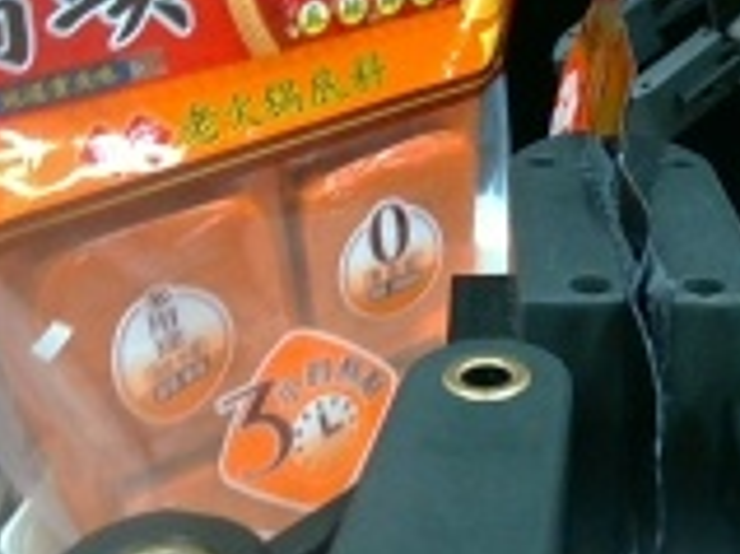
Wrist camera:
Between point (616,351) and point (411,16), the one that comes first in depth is point (616,351).
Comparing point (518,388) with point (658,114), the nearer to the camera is point (518,388).
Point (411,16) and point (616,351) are 21cm apart.
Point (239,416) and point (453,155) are 10cm apart.
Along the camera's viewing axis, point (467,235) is 31cm out.
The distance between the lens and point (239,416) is 29cm.
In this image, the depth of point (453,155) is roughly 30cm.
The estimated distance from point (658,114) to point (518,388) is 25cm.
